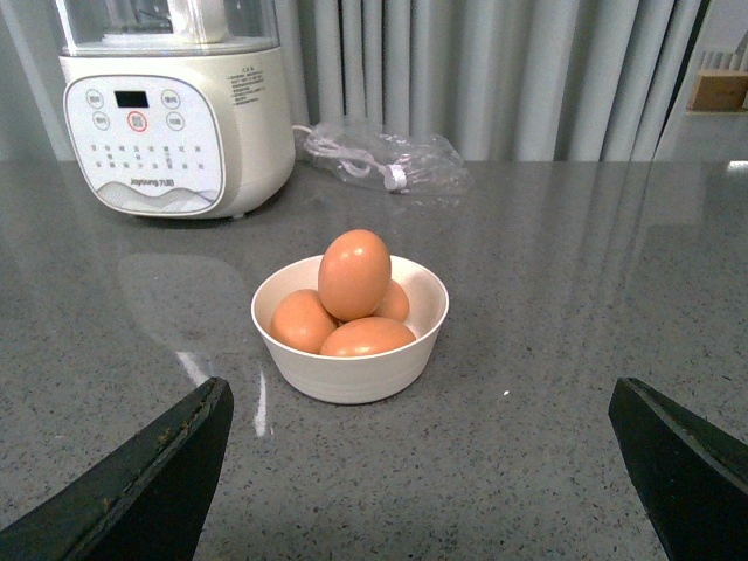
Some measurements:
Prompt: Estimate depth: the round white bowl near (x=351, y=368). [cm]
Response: Close to 23 centimetres.

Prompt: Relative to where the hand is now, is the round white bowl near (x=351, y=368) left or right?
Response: Should be left.

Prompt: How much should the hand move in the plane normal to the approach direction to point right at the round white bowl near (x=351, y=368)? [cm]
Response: Move 2 centimetres left and 8 centimetres down.

